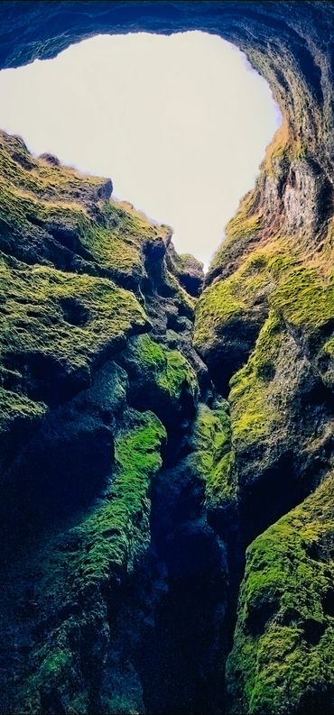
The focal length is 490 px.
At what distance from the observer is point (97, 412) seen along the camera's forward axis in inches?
634

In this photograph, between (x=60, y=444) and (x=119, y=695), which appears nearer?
(x=119, y=695)

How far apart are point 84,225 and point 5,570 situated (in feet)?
48.9

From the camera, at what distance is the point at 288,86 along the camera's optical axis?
71.3ft

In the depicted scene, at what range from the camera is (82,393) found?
53.3ft

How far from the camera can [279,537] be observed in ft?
45.0

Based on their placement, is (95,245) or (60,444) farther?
(95,245)

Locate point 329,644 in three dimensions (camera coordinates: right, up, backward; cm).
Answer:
(381, -672, -1150)

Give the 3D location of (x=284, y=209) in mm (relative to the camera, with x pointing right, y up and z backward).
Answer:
(6074, 7634, -25344)

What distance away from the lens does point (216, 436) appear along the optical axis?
67.9ft

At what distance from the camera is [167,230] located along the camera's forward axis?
31266mm

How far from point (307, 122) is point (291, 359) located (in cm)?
1055

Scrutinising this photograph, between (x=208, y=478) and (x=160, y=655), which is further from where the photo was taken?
(x=208, y=478)

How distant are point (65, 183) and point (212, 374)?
12014mm

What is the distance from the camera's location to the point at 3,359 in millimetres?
13445

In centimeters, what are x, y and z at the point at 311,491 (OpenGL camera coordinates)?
(442, -410, -1499)

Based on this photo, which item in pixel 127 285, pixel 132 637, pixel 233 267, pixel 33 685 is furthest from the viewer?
pixel 233 267

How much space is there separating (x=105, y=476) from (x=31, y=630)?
4.95 meters

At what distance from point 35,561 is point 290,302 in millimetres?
12707

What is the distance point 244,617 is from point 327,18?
1738 cm

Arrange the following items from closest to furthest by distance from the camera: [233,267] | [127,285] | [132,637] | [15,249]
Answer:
[132,637] → [15,249] → [127,285] → [233,267]

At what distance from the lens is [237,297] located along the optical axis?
78.8ft

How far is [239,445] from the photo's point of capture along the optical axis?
17.7 m
